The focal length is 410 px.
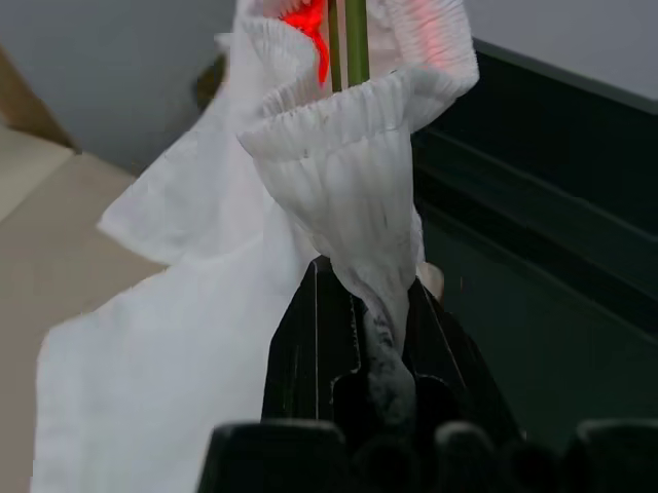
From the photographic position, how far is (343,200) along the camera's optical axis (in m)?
0.063

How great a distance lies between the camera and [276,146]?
0.203 feet

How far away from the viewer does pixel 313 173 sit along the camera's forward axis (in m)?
0.062

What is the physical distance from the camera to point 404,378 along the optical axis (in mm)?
63

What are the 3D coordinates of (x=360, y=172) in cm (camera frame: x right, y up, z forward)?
(0.5, 1.1, 6.2)

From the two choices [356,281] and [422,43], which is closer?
[356,281]

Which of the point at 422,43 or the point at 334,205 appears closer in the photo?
the point at 334,205

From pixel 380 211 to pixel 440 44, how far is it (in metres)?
0.052

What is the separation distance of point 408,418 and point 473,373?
0.040 ft

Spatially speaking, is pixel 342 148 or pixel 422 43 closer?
pixel 342 148

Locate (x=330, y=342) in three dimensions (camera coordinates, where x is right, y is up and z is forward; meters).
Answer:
(0.001, -0.015, 0.062)

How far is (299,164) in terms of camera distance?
62 millimetres

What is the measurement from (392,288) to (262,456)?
3.2cm

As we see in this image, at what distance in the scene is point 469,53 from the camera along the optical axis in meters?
0.090

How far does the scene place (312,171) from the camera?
0.203ft

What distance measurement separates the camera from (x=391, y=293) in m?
0.067

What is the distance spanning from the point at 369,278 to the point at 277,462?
0.030 metres

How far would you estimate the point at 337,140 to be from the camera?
2.40 inches

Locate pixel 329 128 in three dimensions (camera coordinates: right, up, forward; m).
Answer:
(0.001, 0.017, 0.060)
